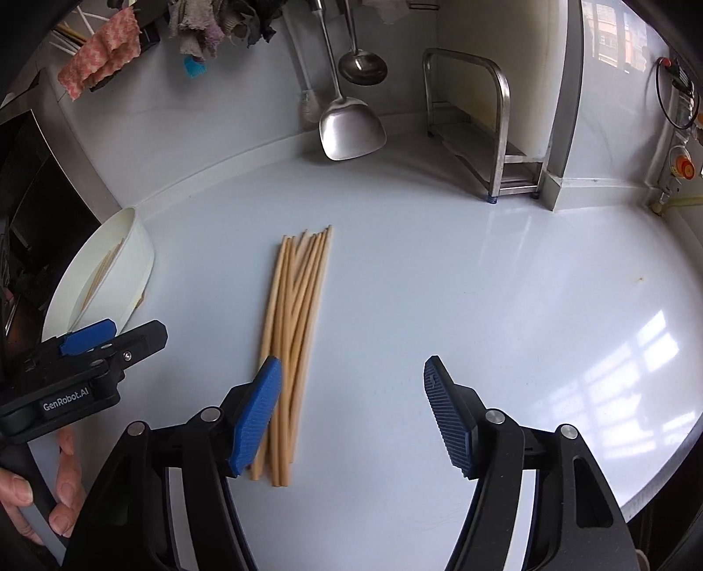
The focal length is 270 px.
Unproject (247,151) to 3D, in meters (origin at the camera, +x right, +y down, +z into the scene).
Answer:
(-0.189, -0.262, 0.403)

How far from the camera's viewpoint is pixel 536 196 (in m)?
0.265

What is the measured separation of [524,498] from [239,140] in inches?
23.31

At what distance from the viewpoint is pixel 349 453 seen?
0.164 m

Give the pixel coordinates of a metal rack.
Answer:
(492,132)

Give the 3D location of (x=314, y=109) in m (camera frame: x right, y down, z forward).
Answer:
(-0.062, -0.305, 0.353)

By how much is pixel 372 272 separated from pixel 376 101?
326 mm

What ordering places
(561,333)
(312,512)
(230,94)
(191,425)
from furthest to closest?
(230,94)
(561,333)
(312,512)
(191,425)

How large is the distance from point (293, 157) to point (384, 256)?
30.3cm

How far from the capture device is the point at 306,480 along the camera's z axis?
0.156 m

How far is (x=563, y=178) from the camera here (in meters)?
0.226

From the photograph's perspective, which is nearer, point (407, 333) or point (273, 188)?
point (407, 333)

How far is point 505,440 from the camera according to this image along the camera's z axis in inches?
2.38

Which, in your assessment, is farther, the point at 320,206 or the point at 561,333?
the point at 320,206

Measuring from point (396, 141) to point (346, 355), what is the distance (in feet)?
1.203

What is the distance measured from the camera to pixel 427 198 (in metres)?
0.294

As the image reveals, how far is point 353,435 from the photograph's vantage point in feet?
0.562

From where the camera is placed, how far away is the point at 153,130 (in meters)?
0.319
